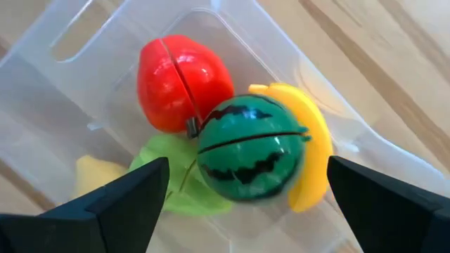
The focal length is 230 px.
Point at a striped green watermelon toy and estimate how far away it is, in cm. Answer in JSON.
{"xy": [252, 135], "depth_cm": 10.9}
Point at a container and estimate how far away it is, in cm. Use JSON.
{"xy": [72, 117], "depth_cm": 18.5}
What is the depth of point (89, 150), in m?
0.19
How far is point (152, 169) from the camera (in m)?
0.09
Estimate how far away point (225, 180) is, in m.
0.11
